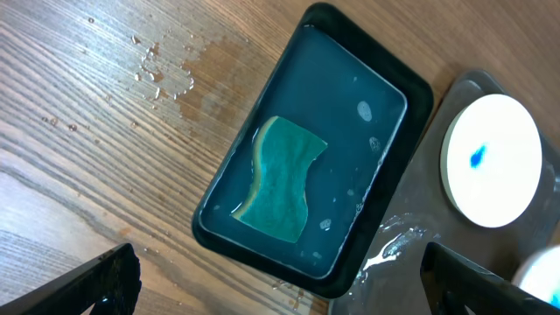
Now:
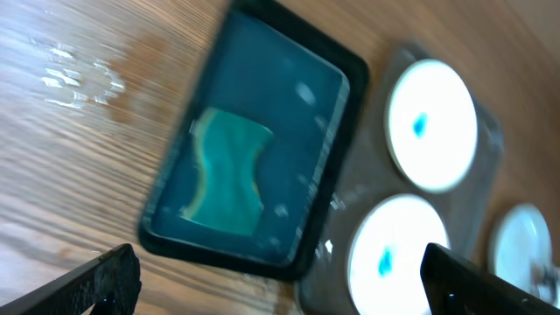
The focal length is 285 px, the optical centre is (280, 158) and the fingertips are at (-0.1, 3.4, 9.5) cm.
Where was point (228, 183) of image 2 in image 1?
[280, 190]
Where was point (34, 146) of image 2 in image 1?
[115, 131]
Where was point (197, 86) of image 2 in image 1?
[262, 92]
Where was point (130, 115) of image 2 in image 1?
[198, 112]
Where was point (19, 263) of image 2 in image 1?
[86, 235]
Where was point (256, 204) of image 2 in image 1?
[304, 214]
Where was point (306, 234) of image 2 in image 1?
[347, 252]
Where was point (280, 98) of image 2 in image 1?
[339, 114]
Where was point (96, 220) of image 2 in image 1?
[155, 206]
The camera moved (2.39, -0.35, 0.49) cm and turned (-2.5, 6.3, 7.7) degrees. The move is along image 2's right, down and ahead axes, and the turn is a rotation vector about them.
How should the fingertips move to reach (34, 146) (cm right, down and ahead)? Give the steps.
Same point in image 1: (115, 131)
Lens distortion: small
With the camera's turn undone = (115, 131) rotated by (2.5, -6.3, -7.7) degrees = (66, 142)
Parallax in x = 66 - 34 = 32 px
Pixels from centre = 66 - 280 = -214 px
Depth = (focal length * move right - pixels from centre * move ahead) / parallax = (285 * 2.39 - (-214) * 0.49) / 32 = (681.15 - (-104.86)) / 32 = 786.01 / 32 = 24.6 cm
Right of the camera: about -21.6 cm
Down from the camera: about -1.0 cm
From the fingertips = (right, down, depth) - fingertips = (-21.6, -1.0, 24.6) - (-0.1, 3.4, 9.5) = (-21.5, -4.4, 15.1) cm
Between the fingers? no
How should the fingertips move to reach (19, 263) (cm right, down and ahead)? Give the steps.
Same point in image 1: (86, 235)
Lens distortion: small
With the camera's turn undone = (86, 235) rotated by (2.5, -6.3, -7.7) degrees = (52, 257)
Parallax in x = 52 - 19 = 33 px
Pixels from centre = 52 - 280 = -228 px
Depth = (focal length * move right - pixels from centre * move ahead) / parallax = (285 * 2.39 - (-228) * 0.49) / 33 = (681.15 - (-111.72)) / 33 = 792.87 / 33 = 24.0 cm
Right of the camera: about -22.3 cm
Down from the camera: about 9.0 cm
From the fingertips = (right, down, depth) - fingertips = (-22.3, 9.0, 24.0) - (-0.1, 3.4, 9.5) = (-22.2, 5.6, 14.5) cm
Between the fingers? no
